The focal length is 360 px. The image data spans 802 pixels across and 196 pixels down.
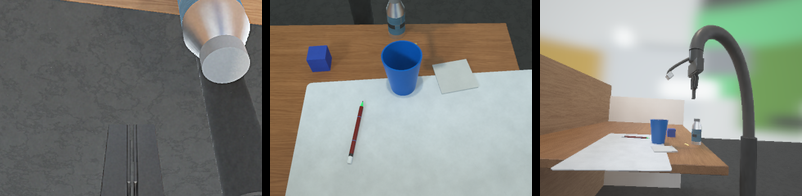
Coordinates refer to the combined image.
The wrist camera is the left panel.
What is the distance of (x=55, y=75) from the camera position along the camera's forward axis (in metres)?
1.290

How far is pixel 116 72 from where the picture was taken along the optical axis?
1278 millimetres

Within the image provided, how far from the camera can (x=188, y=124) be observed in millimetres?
1469

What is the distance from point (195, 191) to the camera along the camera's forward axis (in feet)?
6.000

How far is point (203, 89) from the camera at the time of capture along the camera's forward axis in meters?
0.726

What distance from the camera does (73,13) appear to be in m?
1.107

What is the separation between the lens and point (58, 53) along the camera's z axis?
1220 millimetres

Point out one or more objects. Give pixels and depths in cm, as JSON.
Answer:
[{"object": "bottle", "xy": [213, 17], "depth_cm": 23.2}]
